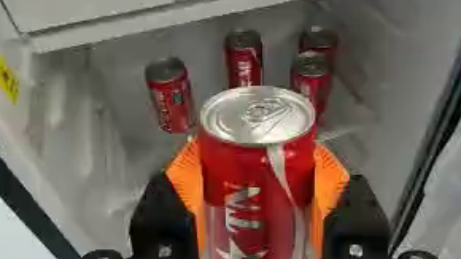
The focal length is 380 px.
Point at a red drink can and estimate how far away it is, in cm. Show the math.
Location: (317, 38)
Edge pixels: (304, 32), (336, 52)
Span in pixels = √((336 − 304)² + (52 − 32)²) = 38 px
Physical span ≈ 5.8 cm
Distance from the camera = focal length × physical span / span in pixels = 380 × 5.8 / 38 = 58.0 cm
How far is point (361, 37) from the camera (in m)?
0.541
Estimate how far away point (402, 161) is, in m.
0.531
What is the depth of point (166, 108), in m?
0.525
